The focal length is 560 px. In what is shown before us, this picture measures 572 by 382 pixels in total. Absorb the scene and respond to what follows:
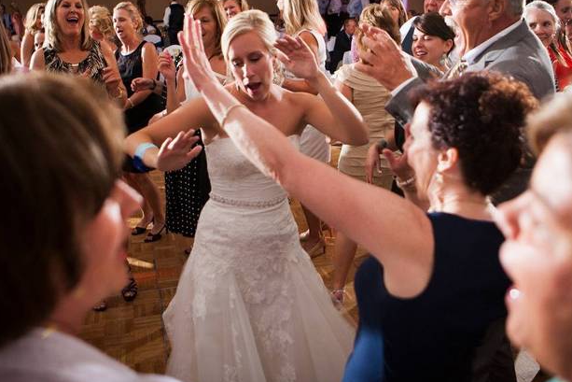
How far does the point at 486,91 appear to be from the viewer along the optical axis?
1087 millimetres

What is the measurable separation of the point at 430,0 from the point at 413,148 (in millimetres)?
3555

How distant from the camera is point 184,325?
2.01 metres

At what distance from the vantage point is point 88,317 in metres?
2.92

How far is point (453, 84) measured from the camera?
3.67 ft

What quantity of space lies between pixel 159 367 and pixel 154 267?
1056mm

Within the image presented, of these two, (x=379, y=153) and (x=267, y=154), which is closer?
(x=267, y=154)

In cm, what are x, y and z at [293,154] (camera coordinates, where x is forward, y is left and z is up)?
(112, -1, 7)

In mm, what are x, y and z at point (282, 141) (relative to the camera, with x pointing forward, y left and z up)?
(1148, 8, 103)

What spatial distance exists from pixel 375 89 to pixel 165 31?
27.6 ft

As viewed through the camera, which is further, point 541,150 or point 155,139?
point 155,139

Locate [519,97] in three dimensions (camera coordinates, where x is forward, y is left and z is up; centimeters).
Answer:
(110, -46, 19)

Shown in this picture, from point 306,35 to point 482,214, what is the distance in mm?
2855

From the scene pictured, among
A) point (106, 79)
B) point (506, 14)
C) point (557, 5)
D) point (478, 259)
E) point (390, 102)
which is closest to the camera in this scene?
point (478, 259)

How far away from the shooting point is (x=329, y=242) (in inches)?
149

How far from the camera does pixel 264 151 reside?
1159 mm

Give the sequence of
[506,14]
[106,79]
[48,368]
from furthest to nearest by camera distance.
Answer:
[106,79] > [506,14] > [48,368]

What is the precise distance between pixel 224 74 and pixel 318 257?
128 centimetres

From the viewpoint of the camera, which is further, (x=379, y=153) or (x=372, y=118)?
(x=372, y=118)

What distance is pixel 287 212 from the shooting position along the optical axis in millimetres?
2169

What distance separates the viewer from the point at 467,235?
3.30ft

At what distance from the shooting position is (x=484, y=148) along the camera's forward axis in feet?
3.53

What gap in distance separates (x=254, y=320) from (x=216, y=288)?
7.5 inches
